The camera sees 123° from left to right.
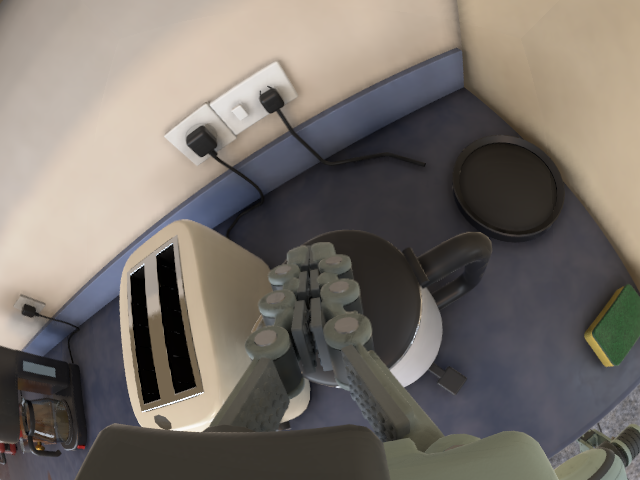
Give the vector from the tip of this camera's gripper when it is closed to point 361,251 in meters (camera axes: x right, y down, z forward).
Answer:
(0.033, -0.010, 0.065)

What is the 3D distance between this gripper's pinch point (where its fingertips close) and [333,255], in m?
0.018

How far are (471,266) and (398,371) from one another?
11.4cm

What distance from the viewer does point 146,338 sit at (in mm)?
306

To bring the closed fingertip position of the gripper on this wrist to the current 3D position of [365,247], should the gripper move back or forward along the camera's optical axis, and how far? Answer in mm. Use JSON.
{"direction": "forward", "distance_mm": 65}

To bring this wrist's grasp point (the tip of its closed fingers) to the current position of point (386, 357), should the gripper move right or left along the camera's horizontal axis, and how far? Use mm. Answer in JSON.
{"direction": "right", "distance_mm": 46}

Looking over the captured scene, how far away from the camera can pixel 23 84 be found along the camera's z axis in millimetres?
211

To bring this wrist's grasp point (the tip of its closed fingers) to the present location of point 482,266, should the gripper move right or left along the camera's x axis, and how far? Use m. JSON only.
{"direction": "right", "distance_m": 0.147}

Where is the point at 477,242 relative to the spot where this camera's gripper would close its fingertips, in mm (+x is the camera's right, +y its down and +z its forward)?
(121, -17, 53)

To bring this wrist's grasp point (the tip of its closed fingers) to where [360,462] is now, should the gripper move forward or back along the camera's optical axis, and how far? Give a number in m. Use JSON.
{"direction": "back", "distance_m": 0.131}

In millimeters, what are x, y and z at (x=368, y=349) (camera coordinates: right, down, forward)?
(15, 34, 86)

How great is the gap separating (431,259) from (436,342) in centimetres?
12.7

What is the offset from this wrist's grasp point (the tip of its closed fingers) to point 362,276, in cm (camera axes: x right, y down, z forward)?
(3.3, 0.7, 5.5)

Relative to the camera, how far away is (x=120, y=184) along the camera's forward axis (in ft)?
1.372

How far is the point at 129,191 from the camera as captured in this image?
0.438 meters

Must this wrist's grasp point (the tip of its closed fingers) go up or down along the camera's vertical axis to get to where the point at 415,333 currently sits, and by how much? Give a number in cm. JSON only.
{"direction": "down", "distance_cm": 4.4}

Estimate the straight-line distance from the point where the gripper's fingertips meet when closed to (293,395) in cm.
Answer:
6.7

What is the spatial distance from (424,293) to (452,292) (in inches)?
4.93

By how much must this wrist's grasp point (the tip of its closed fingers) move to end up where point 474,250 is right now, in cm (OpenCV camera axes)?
(11.7, -1.1, 5.1)

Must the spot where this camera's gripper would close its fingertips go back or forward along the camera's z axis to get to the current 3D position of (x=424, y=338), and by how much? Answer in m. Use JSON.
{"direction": "forward", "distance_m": 0.067}
